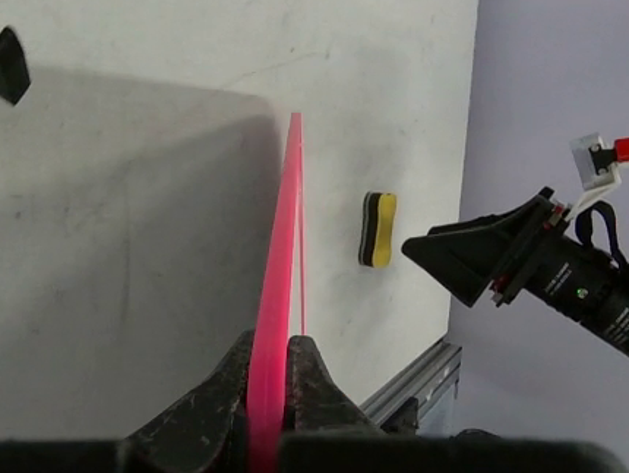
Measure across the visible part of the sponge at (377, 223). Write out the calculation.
Physical size ≈ 6.9 cm
Edges: (373, 267), (381, 194)
Size in the image = √((381 - 373)² + (267 - 194)²) = 73 px
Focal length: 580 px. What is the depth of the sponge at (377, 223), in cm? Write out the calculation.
Distance = focal length · physical size / size in the image = 580 · 6.9 / 73 = 54.8 cm
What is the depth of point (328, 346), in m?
0.529
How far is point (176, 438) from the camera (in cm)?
8.1
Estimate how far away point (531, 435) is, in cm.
89.6
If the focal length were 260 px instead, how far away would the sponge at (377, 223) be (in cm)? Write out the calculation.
Distance = focal length · physical size / size in the image = 260 · 6.9 / 73 = 24.6 cm
